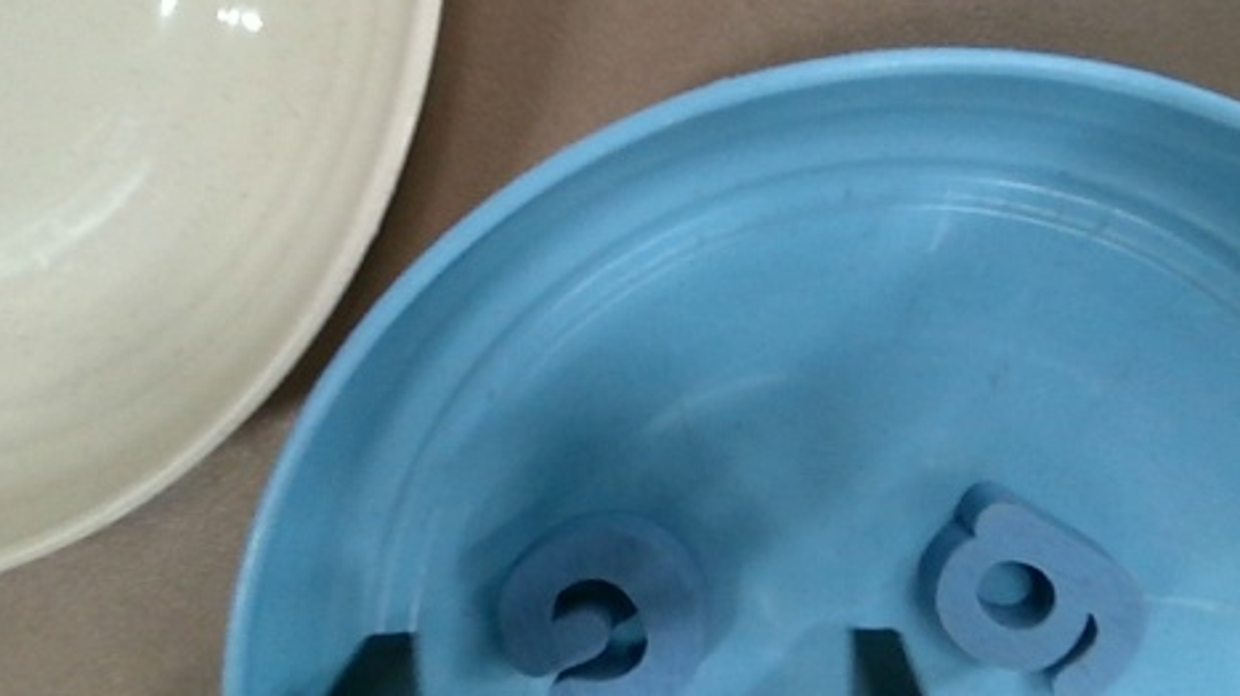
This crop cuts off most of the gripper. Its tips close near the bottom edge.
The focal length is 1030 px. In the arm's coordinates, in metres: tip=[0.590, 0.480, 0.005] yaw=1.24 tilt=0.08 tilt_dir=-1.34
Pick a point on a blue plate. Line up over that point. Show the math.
Blue plate: pixel (813, 298)
Where the gripper would land: (631, 670)
Gap right in the picture ≈ 0.029 m
Gap up in the picture ≈ 0.060 m
Picture right, in the arm's axes = (cos(yaw), sin(yaw)) = (cos(1.24), sin(1.24)) = (0.325, 0.946)
Picture up, in the arm's axes = (-sin(yaw), cos(yaw)) = (-0.946, 0.325)
Move = gap right × picture right + gap up × picture up = 0.029 × (0.325, 0.946) + 0.060 × (-0.946, 0.325) = (-0.047, 0.047) m
Goal = tip + move = (0.590, 0.480) + (-0.047, 0.047) = (0.543, 0.527) m
Length of the move = √((-0.047)² + 0.047²) = 0.066 m
Already lined up (within 0.02 m)? 0.066 ≥ 0.02, so no
